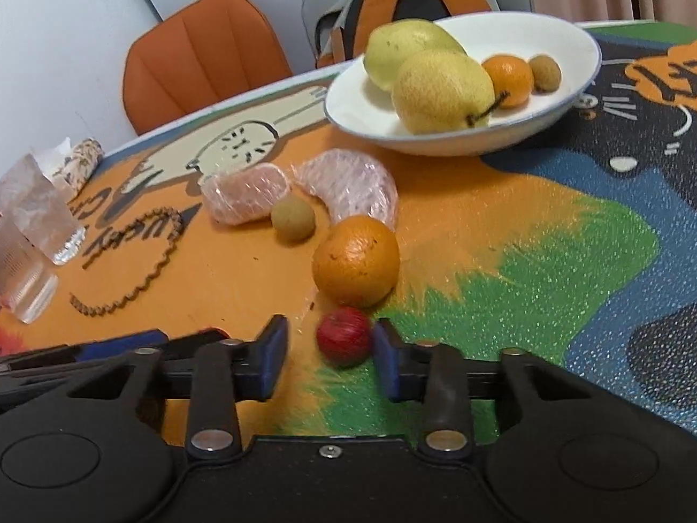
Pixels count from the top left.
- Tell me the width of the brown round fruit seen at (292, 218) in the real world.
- 2.8 cm.
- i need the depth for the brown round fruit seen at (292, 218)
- 23.7 cm.
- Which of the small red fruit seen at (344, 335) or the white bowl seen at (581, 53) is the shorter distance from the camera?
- The small red fruit.
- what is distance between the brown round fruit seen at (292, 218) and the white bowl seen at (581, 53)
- 22.5 cm.
